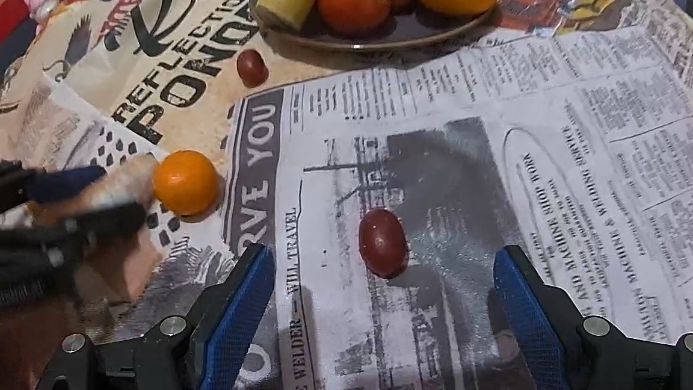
When painting this scene from back to front, would the tomato located at column 354, row 0 be painted after the dark reddish blob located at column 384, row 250? Answer: No.
With fake shallow focus locked on the nearest part of the scene, which of the dark reddish blob or the tomato located at column 354, row 0 would look softer? Answer: The tomato.
